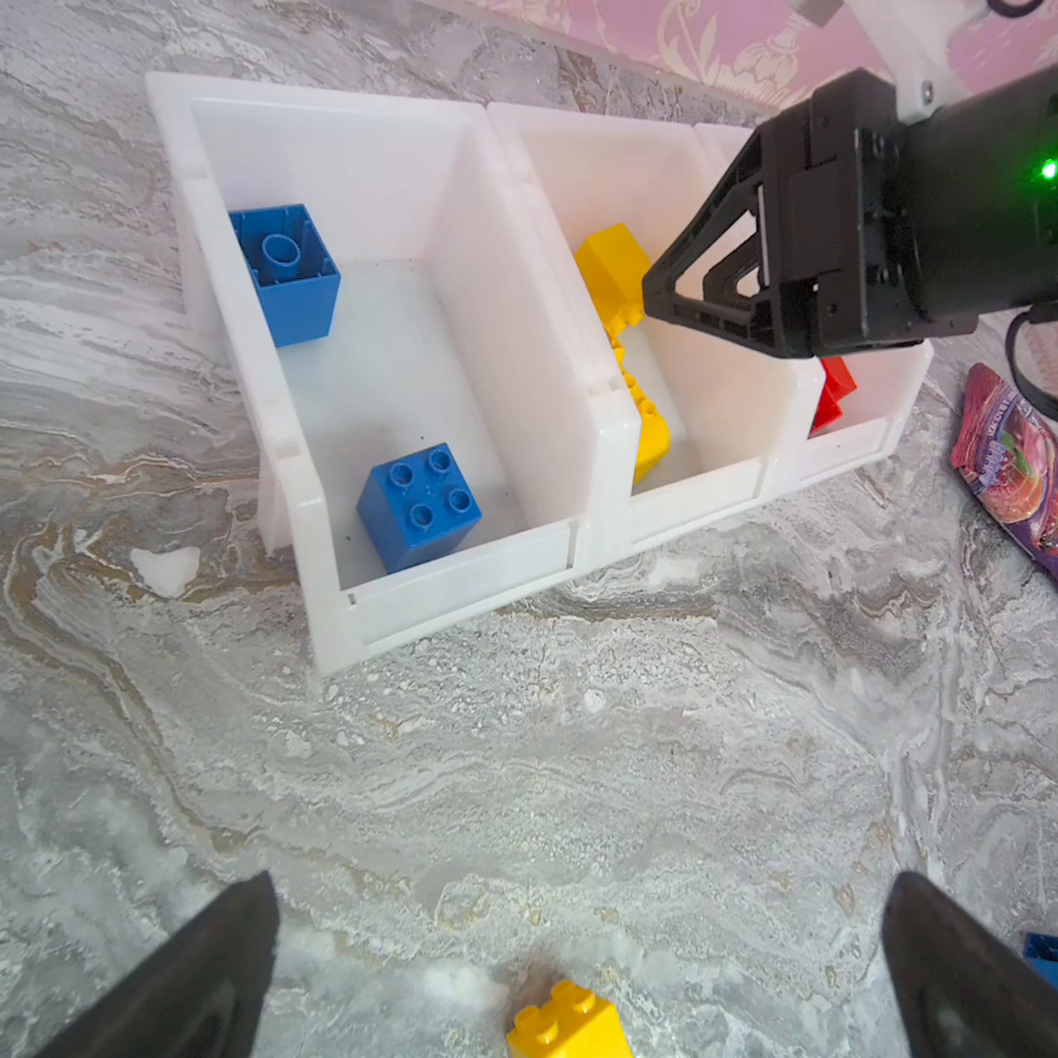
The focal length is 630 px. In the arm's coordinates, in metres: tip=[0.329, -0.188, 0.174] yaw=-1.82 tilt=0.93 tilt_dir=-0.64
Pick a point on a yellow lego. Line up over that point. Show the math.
Yellow lego: pixel (571, 1051)
Going straight down, the gripper lands at: (366, 855)
Error right in the image ≈ 0.067 m
Error up in the image ≈ -0.058 m
Image right, in the arm's axes = (cos(yaw), sin(yaw)) = (cos(-1.82), sin(-1.82)) = (-0.247, -0.969)
Image up, in the arm's axes = (-sin(yaw), cos(yaw)) = (0.969, -0.247)
Move = error right · image right + error up · image up = 0.067 · (-0.247, -0.969) + (-0.058) · (0.969, -0.247) = (-0.073, -0.051) m
Goal = tip + move = (0.329, -0.188) + (-0.073, -0.051) = (0.256, -0.239) m
Distance to move = √((-0.073)² + (-0.051)²) = 0.089 m
Already lined up (within 0.02 m)? 0.089 ≥ 0.02, so no
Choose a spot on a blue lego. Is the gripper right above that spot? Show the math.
Blue lego: pixel (415, 507)
Going straight down, the gripper lands at: (366, 855)
Error right in the image ≈ -0.003 m
Error up in the image ≈ 0.111 m
Image right, in the arm's axes = (cos(yaw), sin(yaw)) = (cos(-1.82), sin(-1.82)) = (-0.247, -0.969)
Image up, in the arm's axes = (-sin(yaw), cos(yaw)) = (0.969, -0.247)
Move = error right · image right + error up · image up = -0.003 · (-0.247, -0.969) + 0.111 · (0.969, -0.247) = (0.108, -0.025) m
Goal = tip + move = (0.329, -0.188) + (0.108, -0.025) = (0.437, -0.213) m
Distance to move = √(0.108² + (-0.025)²) = 0.111 m
Lined up (within 0.02 m)? 0.111 ≥ 0.02, so no
